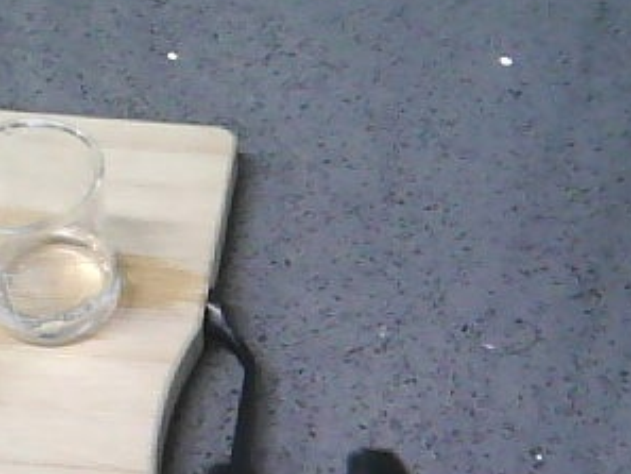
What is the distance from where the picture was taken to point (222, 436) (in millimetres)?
345

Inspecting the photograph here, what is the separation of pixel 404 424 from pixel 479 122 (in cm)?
15.8

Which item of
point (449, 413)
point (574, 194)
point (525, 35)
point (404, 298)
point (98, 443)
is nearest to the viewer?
point (98, 443)

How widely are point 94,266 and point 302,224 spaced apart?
0.088 meters

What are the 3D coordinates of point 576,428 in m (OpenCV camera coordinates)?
(0.088, 0.064, 0.350)

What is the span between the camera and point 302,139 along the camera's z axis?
44.3cm

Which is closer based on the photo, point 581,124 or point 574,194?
point 574,194

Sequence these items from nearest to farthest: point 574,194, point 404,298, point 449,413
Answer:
point 449,413, point 404,298, point 574,194

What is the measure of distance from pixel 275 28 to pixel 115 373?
215mm

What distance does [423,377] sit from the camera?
36.3cm

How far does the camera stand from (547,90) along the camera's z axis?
46.8cm

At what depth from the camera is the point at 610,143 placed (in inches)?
17.52

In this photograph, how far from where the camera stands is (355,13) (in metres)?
0.503

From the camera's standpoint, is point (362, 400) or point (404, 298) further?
point (404, 298)

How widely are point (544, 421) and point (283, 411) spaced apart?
0.088m

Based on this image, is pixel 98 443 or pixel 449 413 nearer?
pixel 98 443

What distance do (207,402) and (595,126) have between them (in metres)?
0.213

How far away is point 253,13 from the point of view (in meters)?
0.501

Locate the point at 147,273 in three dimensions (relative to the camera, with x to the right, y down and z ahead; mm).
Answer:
(-60, 13, 369)

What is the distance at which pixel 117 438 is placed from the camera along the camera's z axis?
1.060 feet

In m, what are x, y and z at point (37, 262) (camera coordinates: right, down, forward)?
(-0.097, 0.009, 0.362)

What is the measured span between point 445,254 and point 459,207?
26mm

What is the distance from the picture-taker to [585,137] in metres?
0.447
